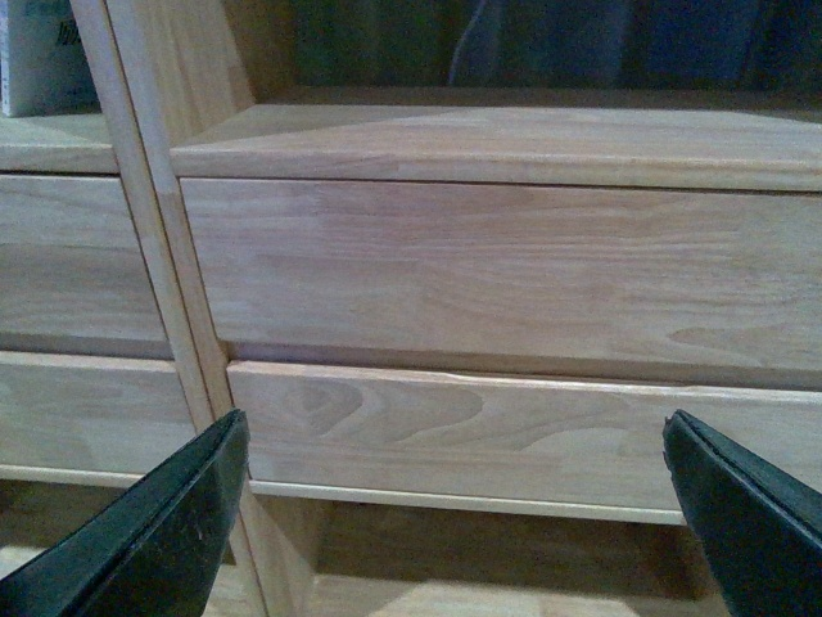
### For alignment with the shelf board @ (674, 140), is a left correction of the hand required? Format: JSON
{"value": false}

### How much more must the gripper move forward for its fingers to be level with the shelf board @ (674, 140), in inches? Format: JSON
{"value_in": 11.6}

